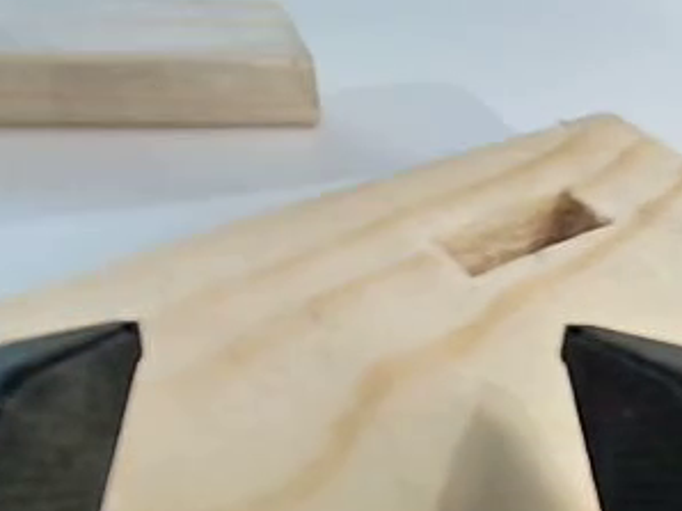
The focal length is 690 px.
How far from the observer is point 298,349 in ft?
0.36

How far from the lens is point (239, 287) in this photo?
11.9cm

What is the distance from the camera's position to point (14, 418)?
0.06 meters

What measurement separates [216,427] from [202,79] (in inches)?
4.36

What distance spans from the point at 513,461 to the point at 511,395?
0.039ft

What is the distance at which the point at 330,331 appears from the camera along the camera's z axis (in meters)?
0.11

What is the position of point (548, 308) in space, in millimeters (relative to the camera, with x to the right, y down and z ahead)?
(36, 9, 121)

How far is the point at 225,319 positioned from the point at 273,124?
0.09 metres

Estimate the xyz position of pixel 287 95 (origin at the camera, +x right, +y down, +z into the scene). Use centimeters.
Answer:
(-1.4, -4.2, 19.0)

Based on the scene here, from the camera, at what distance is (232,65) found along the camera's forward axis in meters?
0.18

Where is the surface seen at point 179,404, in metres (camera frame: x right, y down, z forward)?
(-0.024, 0.022, 0.100)

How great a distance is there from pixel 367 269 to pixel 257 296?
0.069 ft

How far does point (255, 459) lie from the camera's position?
0.09m

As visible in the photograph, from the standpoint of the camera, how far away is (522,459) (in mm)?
99

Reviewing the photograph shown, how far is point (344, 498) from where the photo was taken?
91 millimetres

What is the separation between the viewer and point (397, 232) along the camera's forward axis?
0.13m
